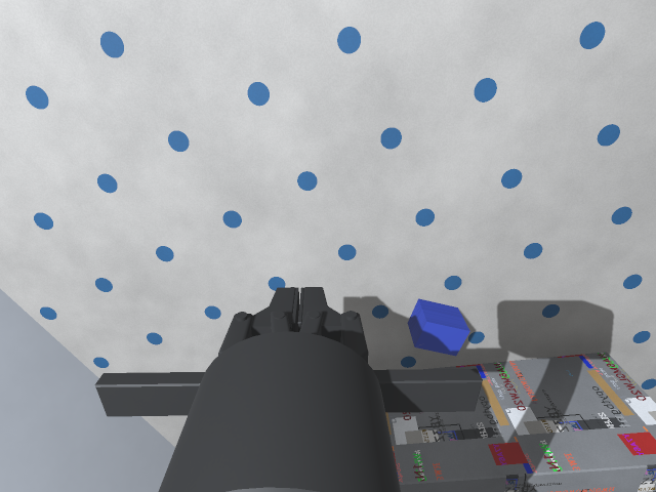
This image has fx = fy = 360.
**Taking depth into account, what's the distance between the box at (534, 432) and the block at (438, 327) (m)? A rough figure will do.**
0.08 meters

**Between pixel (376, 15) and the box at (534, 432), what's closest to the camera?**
pixel (376, 15)

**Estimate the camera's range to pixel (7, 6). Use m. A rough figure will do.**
0.17 meters

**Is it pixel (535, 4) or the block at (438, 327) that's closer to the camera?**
pixel (535, 4)

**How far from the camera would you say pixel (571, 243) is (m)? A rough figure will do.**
0.22 meters

